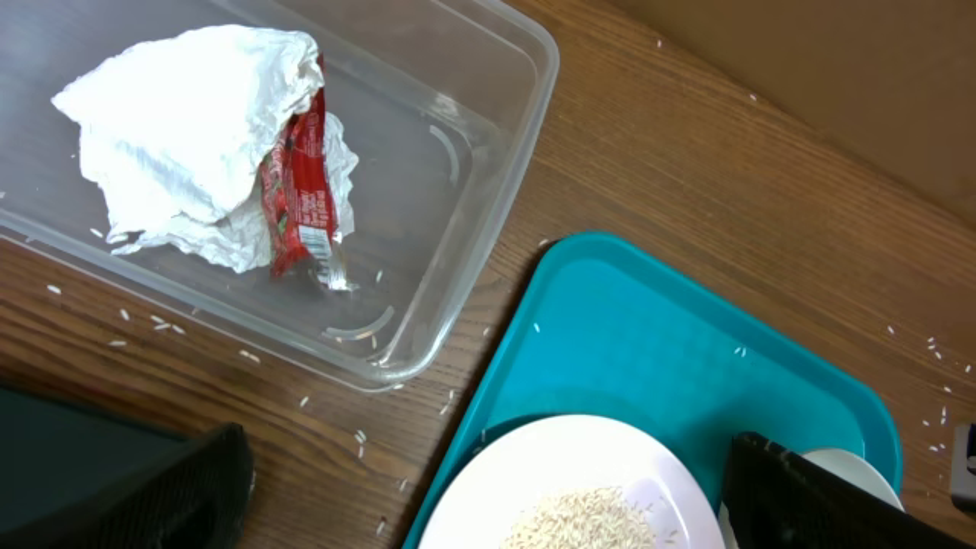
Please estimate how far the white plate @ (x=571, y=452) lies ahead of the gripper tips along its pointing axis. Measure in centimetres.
14.2 cm

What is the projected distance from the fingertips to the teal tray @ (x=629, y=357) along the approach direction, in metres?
0.199 m

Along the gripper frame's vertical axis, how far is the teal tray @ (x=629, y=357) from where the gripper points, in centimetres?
12.0 cm down

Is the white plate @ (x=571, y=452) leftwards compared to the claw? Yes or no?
no

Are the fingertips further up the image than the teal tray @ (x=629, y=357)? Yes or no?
no

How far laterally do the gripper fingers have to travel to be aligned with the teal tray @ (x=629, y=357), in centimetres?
9.2 cm right

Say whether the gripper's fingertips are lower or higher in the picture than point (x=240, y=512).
higher

